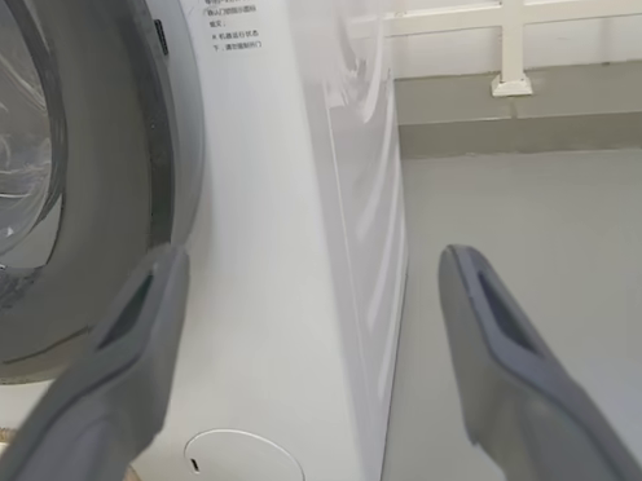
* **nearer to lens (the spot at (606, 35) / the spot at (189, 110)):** The spot at (189, 110).
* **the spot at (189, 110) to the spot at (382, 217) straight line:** 27.4 cm.
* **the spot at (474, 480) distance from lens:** 57.8 cm.
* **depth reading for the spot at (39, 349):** 43.0 cm.
